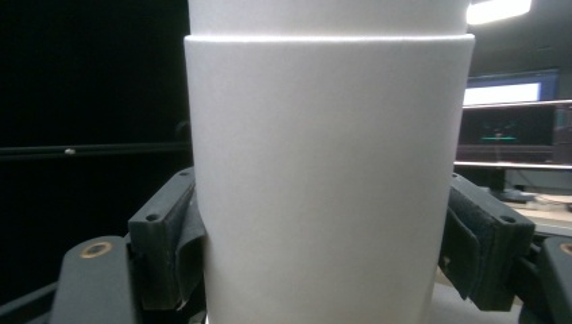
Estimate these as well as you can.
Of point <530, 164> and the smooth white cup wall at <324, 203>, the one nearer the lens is the smooth white cup wall at <324, 203>.
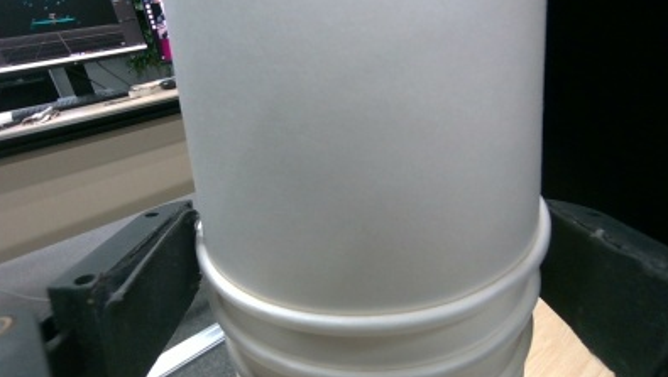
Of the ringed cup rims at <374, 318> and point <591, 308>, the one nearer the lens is the ringed cup rims at <374, 318>.
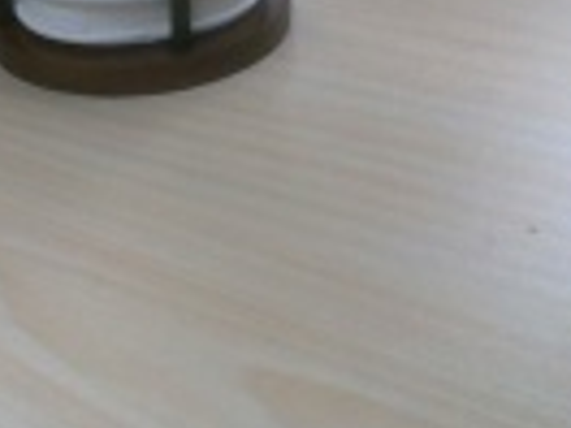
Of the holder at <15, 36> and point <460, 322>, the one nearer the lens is point <460, 322>.
